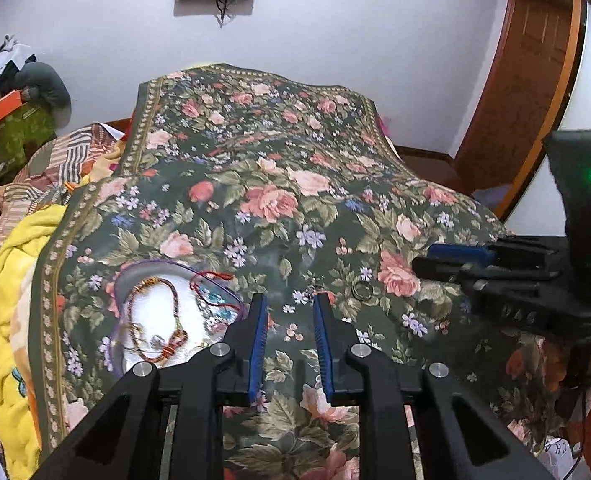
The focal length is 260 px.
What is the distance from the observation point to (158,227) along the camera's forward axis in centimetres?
24.0

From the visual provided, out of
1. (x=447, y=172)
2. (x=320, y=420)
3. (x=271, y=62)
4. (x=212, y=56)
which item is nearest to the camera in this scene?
(x=320, y=420)

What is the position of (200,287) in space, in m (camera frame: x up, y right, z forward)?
(-0.035, -0.070, 0.179)

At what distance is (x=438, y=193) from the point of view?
0.337 metres

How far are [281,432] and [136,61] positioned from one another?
1.606m

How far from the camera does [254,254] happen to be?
24.2cm

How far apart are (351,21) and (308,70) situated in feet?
1.400

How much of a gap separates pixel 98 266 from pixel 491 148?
2.306 meters

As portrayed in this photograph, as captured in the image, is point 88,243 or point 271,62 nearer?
point 88,243

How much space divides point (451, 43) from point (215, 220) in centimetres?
210.8

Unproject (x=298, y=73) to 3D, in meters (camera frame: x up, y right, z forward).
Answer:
(0.980, 0.020, 1.288)

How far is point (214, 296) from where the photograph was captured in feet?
0.575

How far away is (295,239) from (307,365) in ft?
0.392

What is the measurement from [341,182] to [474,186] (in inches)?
81.62

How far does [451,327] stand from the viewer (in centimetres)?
20.3

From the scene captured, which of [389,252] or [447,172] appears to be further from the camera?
[447,172]

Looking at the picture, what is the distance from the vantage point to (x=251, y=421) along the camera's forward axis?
0.135 meters

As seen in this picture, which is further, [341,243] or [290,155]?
[290,155]

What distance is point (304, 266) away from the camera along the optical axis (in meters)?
0.242

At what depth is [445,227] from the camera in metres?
0.281

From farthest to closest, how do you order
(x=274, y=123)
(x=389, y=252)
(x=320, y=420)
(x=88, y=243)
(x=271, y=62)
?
1. (x=271, y=62)
2. (x=274, y=123)
3. (x=389, y=252)
4. (x=88, y=243)
5. (x=320, y=420)

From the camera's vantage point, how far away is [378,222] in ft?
0.947

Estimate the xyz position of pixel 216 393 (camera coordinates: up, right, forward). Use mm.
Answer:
(-45, -23, 62)
